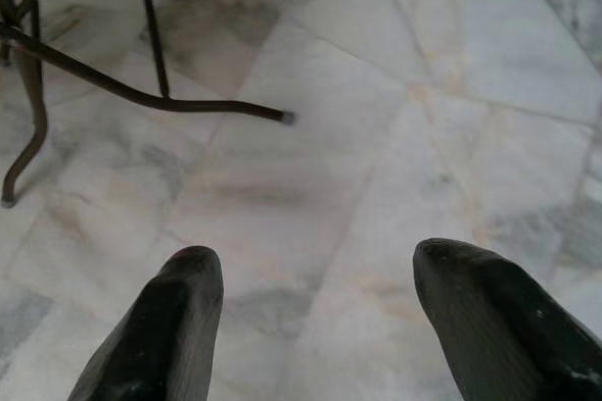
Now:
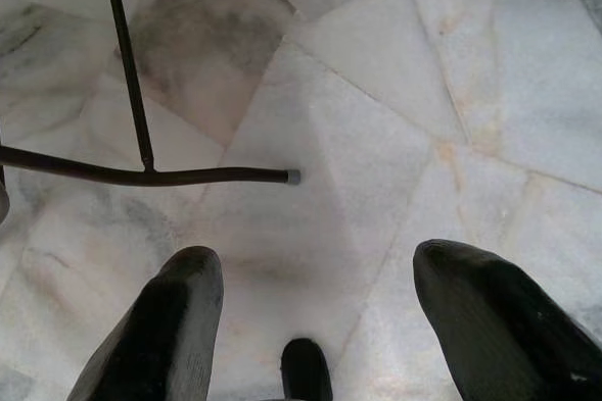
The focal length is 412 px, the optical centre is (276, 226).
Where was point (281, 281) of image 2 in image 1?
[277, 202]
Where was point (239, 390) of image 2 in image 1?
[238, 296]
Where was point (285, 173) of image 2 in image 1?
[281, 114]
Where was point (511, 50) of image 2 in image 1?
[470, 15]
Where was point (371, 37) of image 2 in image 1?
[353, 11]
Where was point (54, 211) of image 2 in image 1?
[81, 159]
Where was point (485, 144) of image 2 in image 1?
[452, 86]
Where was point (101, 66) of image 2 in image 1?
[127, 47]
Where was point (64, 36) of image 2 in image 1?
[98, 26]
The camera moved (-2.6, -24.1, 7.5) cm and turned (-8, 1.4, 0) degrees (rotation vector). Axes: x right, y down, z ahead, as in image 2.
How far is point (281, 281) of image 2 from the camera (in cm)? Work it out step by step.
Same point in image 1: (277, 202)
Lens distortion: small
Corrected for the turn = (277, 202) rotated by (8, -1.4, 0) degrees = (267, 143)
Disparity in y = 143 - 281 = -138 px
Pixels from centre = 143 - 226 = -83 px
Depth = (focal length * move down - pixels from centre * move ahead) / disparity = (412 * (-24.1) - (-83) * 7.5) / (-138) = (-9929.2 - (-622.5)) / (-138) = -9306.7 / (-138) = 67.4 cm
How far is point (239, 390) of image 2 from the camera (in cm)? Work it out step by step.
Same point in image 1: (238, 296)
Lens distortion: small
Corrected for the turn = (238, 296) rotated by (8, -1.4, 0) degrees = (228, 238)
Disparity in y = 238 - 390 = -152 px
Pixels from centre = 238 - 226 = 12 px
Depth = (focal length * move down - pixels from centre * move ahead) / disparity = (412 * (-24.1) - 12 * 7.5) / (-152) = (-9929.2 - 90) / (-152) = -10019.2 / (-152) = 65.9 cm
